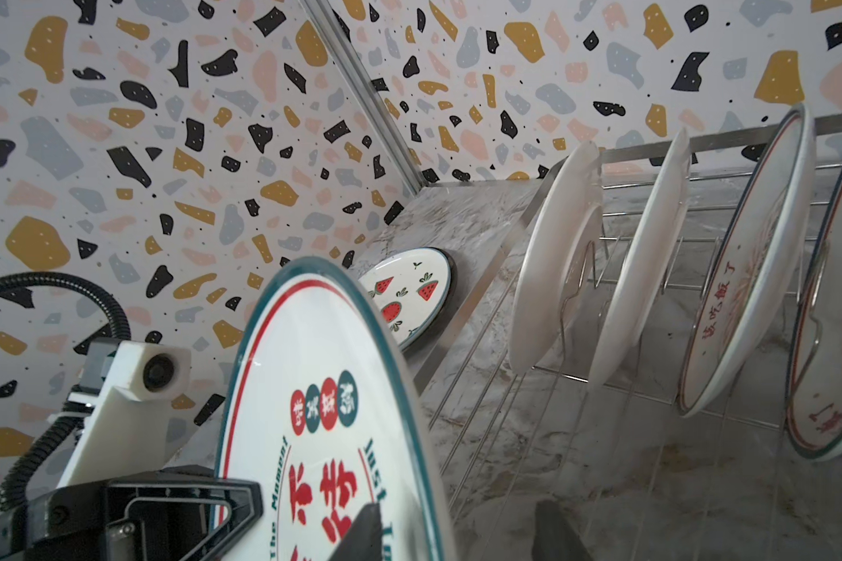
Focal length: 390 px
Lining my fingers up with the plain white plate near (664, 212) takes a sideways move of 11.6 cm right.
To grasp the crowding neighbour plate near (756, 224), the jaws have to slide right.
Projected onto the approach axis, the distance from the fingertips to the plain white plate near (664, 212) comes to 14.8 cm.
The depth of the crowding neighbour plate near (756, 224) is 27.3 cm.
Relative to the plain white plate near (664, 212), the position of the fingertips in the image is lower.
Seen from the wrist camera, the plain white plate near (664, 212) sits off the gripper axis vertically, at 3.3 cm up.
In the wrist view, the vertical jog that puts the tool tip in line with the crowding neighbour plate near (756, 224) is 1.1 cm up.
